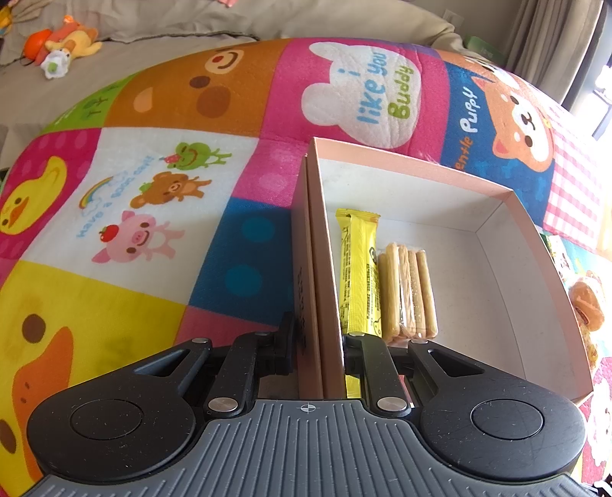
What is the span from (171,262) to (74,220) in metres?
0.126

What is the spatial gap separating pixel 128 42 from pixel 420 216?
117.0 centimetres

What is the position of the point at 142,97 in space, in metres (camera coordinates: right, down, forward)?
(-0.192, -0.179, 0.251)

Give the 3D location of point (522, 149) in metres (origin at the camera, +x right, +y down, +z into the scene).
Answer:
(0.283, -0.138, 0.283)

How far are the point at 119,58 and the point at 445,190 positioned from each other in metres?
0.934

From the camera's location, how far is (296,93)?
0.870 feet

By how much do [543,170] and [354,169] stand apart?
31.7cm

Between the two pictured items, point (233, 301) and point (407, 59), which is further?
point (407, 59)

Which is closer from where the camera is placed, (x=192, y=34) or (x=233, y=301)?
(x=233, y=301)

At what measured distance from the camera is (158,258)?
0.571 feet

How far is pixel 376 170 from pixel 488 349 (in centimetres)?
15.8

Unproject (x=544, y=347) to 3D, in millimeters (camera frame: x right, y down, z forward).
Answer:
(175, 70, 150)

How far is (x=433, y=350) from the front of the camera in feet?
0.274

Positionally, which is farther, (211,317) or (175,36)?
(175,36)

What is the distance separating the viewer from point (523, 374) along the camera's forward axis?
0.526 feet

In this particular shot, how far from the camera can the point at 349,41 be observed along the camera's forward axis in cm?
29.0

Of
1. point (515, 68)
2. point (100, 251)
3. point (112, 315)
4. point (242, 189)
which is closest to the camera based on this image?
point (112, 315)

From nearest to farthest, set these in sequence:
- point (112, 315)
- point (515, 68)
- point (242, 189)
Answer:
1. point (112, 315)
2. point (242, 189)
3. point (515, 68)

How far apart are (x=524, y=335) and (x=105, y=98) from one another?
0.515 m

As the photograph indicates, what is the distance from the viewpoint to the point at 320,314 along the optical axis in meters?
0.107

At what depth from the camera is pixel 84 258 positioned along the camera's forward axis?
164 millimetres

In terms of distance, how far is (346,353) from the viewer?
3.61 inches

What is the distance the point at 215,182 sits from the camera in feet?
0.745
